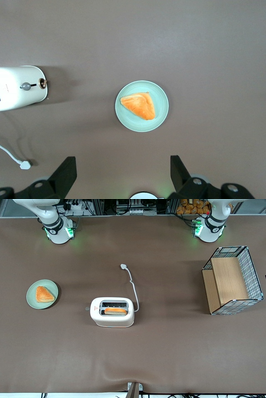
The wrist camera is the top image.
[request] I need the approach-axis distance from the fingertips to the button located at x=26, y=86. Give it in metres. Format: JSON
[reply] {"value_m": 0.320}
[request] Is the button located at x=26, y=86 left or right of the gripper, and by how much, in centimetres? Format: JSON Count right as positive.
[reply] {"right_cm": -31.1}
